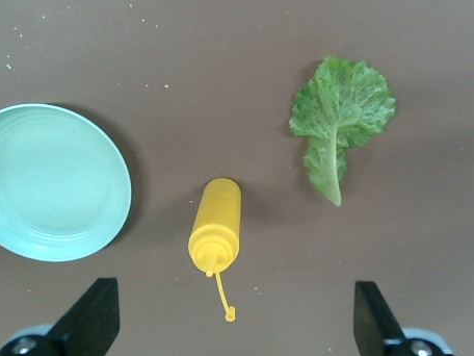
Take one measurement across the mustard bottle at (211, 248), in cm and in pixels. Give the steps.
Actual span ≈ 4.5 cm
Edge pixels: (188, 247), (238, 250)
Apparent span = √((238 - 188)² + (250 - 247)²) = 50 px
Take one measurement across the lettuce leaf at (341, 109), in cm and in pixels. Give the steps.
Actual span ≈ 13.9 cm
Edge pixels: (307, 168), (367, 66)
Apparent span = √((367 - 307)² + (168 - 66)²) = 118 px
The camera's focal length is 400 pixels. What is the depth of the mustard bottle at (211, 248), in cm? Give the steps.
Depth = focal length × actual span / apparent span = 400 × 4.5 / 50 = 36.0 cm
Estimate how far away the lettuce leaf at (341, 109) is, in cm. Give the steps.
Depth = focal length × actual span / apparent span = 400 × 13.9 / 118 = 47.1 cm
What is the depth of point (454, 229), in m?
0.536
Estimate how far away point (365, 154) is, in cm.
50.3
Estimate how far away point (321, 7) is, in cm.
45.4
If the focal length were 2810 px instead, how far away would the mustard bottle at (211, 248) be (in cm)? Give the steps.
Depth = focal length × actual span / apparent span = 2810 × 4.5 / 50 = 252.9 cm
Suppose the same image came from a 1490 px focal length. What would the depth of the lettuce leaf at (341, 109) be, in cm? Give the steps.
Depth = focal length × actual span / apparent span = 1490 × 13.9 / 118 = 175.5 cm
